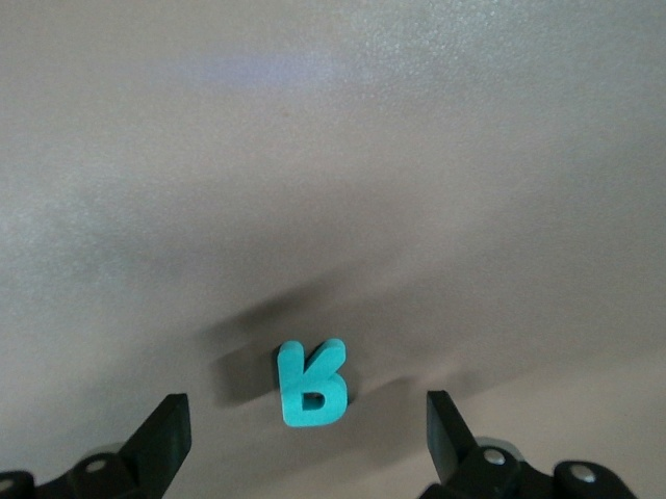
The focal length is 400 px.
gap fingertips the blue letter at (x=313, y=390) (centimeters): 1.2
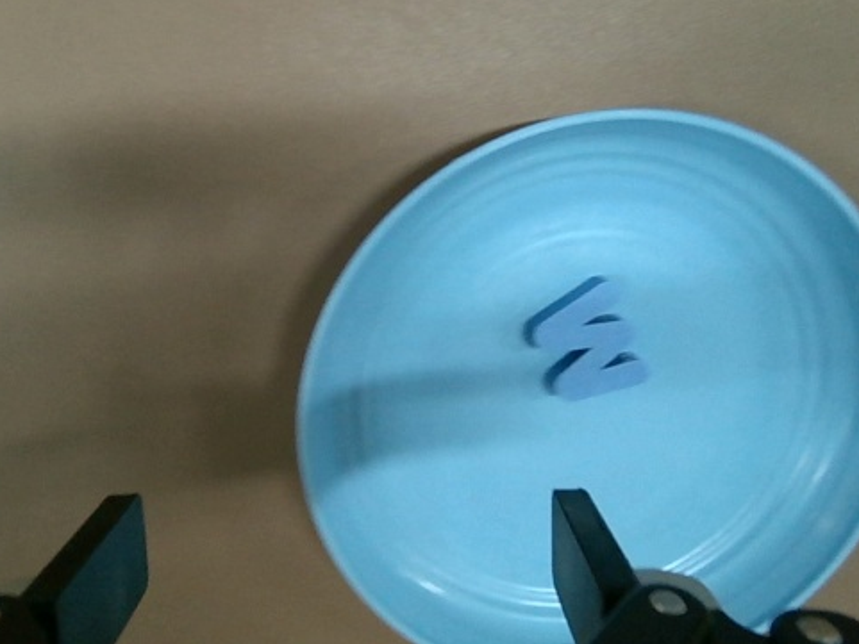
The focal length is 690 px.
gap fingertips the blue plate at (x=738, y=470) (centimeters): 15.7
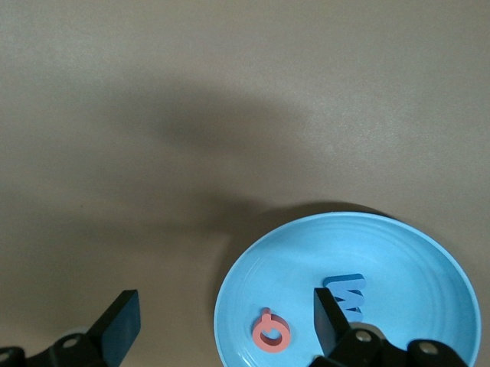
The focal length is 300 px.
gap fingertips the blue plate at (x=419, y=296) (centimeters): 16.5
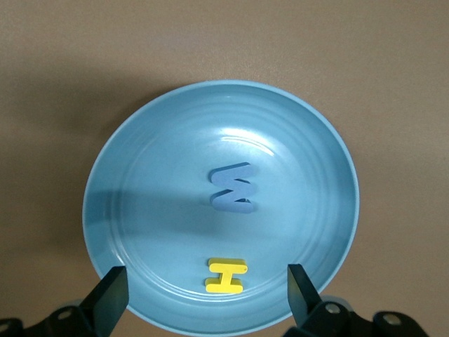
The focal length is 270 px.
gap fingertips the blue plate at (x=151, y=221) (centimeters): 6.5
